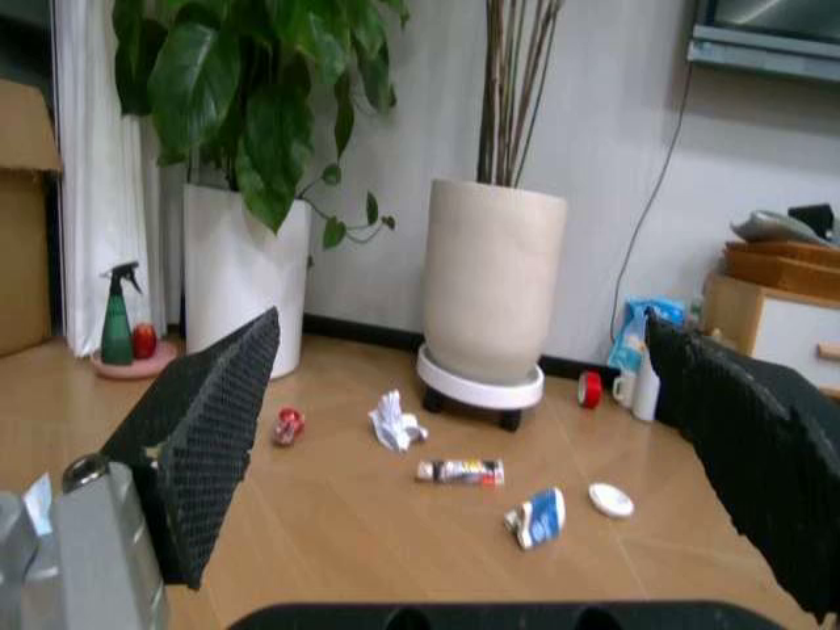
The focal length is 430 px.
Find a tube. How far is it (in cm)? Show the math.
Location: (460, 473)
Endpoints: (416, 472), (503, 472)
Size in the image = 503 - 416 = 87 px
Physical size: about 20.5 cm
Distance = focal length * physical size / size in the image = 430 * 20.5 / 87 = 101.3 cm
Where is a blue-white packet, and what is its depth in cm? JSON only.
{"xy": [533, 515], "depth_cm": 81.4}
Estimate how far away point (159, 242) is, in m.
1.352
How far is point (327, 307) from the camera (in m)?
1.712
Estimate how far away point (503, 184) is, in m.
1.232
